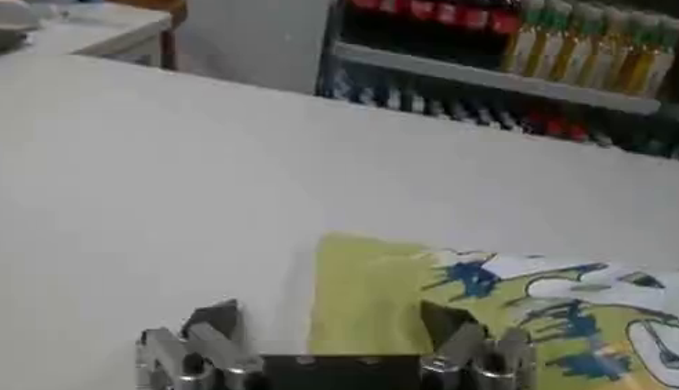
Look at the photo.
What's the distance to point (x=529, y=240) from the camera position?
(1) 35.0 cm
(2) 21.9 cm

1

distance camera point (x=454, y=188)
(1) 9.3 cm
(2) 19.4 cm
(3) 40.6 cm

3

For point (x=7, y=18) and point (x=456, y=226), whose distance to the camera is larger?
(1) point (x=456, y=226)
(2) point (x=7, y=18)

2

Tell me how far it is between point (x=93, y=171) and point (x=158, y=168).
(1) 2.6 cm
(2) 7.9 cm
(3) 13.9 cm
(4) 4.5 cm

4

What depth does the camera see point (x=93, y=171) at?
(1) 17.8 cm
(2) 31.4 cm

2

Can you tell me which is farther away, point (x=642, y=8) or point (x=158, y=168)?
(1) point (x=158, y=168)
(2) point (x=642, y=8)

2

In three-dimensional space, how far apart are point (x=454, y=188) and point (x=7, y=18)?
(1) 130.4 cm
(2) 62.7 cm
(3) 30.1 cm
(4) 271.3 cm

2

